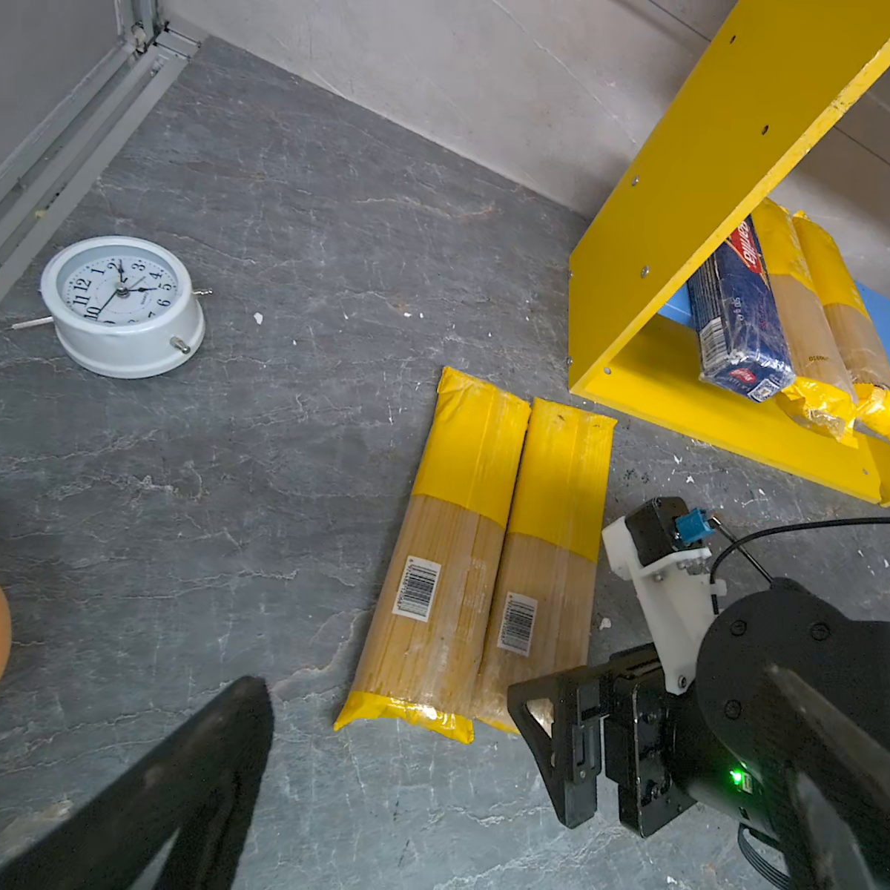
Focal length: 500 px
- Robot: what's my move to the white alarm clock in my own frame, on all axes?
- Left 26.4 centimeters; up 1.2 centimeters; forward 28.0 centimeters
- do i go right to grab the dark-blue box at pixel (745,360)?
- Yep
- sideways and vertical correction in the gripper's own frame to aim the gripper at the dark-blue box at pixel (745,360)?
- Right 17.8 centimeters; down 4.1 centimeters
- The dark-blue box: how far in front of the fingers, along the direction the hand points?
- 29.2 centimeters
